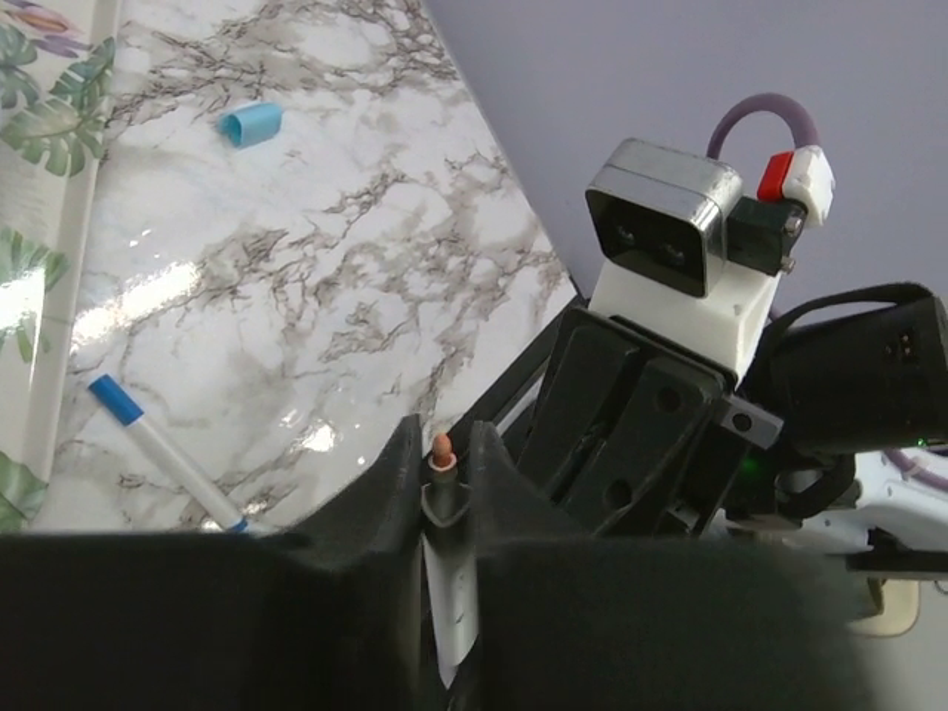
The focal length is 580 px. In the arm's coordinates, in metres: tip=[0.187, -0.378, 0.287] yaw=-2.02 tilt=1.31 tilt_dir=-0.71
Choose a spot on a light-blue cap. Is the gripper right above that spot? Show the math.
Light-blue cap: at (252, 125)
Going straight down, the gripper lands at: (141, 503)
Gap right in the image ≈ 0.019 m
Gap up in the image ≈ 0.261 m
Image right, in the arm's axes = (cos(yaw), sin(yaw)) = (cos(-2.02), sin(-2.02)) = (-0.434, -0.901)
Image up, in the arm's axes = (-sin(yaw), cos(yaw)) = (0.901, -0.434)
Move = gap right × image right + gap up × image up = 0.019 × (-0.434, -0.901) + 0.261 × (0.901, -0.434) = (0.227, -0.130) m
Target = tip + move = (0.187, -0.378) + (0.227, -0.130) = (0.414, -0.508) m
Length of the move = √(0.227² + (-0.130)²) = 0.262 m
Lined up (within 0.02 m)? 0.262 ≥ 0.02, so no
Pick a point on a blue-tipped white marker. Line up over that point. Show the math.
Blue-tipped white marker: at (172, 459)
Going straight down, the gripper lands at: (141, 503)
Gap right in the image ≈ 0.010 m
Gap up in the image ≈ 0.025 m
Image right, in the arm's axes = (cos(yaw), sin(yaw)) = (cos(-2.02), sin(-2.02)) = (-0.434, -0.901)
Image up, in the arm's axes = (-sin(yaw), cos(yaw)) = (0.901, -0.434)
Move = gap right × image right + gap up × image up = 0.010 × (-0.434, -0.901) + 0.025 × (0.901, -0.434) = (0.018, -0.020) m
Target = tip + move = (0.187, -0.378) + (0.018, -0.020) = (0.205, -0.398) m
Length of the move = √(0.018² + (-0.020)²) = 0.027 m
Lined up before moving (within 0.02 m)? 0.027 ≥ 0.02, so no
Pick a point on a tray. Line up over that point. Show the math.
Tray: at (57, 43)
Going straight down, the gripper lands at: (141, 503)
Gap right in the image ≈ -0.095 m
Gap up in the image ≈ 0.262 m
Image right, in the arm's axes = (cos(yaw), sin(yaw)) = (cos(-2.02), sin(-2.02)) = (-0.434, -0.901)
Image up, in the arm's axes = (-sin(yaw), cos(yaw)) = (0.901, -0.434)
Move = gap right × image right + gap up × image up = -0.095 × (-0.434, -0.901) + 0.262 × (0.901, -0.434) = (0.277, -0.028) m
Target = tip + move = (0.187, -0.378) + (0.277, -0.028) = (0.464, -0.406) m
Length of the move = √(0.277² + (-0.028)²) = 0.278 m
Lined up before moving (within 0.02 m)? 0.278 ≥ 0.02, so no
